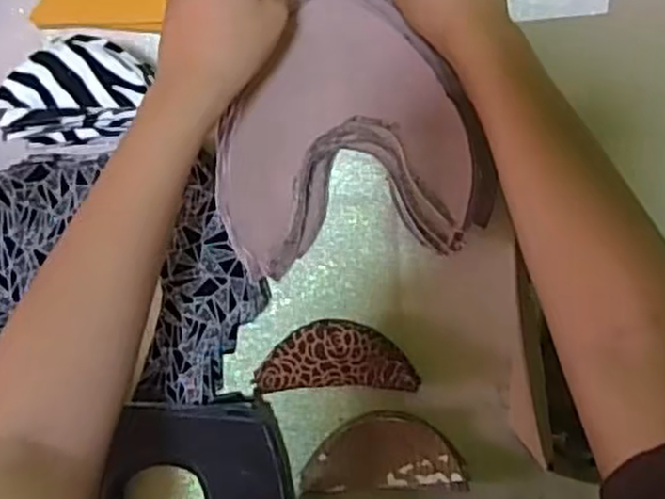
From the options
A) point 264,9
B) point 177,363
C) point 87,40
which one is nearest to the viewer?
point 264,9

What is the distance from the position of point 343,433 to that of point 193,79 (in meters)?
0.29

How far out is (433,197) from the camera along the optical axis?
1.692 ft

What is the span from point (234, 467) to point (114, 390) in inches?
7.50

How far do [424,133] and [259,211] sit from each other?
0.13 metres

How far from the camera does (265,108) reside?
1.664ft

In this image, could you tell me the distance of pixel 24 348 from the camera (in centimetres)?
35.4

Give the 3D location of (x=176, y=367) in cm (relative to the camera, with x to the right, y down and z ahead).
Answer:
(-11.2, 8.4, 54.2)

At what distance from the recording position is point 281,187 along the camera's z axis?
514 mm

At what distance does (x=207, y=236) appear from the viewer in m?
0.53

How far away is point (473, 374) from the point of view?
566 millimetres

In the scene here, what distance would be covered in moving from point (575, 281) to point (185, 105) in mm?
220

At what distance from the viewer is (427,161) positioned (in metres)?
0.51

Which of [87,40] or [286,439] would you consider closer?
[87,40]

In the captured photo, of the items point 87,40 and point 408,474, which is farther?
point 408,474

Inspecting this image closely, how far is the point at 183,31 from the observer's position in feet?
1.34

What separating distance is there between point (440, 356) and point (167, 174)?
270 millimetres

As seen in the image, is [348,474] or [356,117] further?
[348,474]

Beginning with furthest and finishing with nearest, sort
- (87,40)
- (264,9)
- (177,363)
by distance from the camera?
(177,363), (87,40), (264,9)

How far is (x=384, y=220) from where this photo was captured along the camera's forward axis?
55.6 cm

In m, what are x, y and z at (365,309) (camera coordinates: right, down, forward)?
(0.025, 0.044, 0.563)

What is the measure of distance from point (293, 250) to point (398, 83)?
13.7 cm

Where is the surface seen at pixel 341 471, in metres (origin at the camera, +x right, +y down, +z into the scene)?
(0.007, 0.163, 0.562)
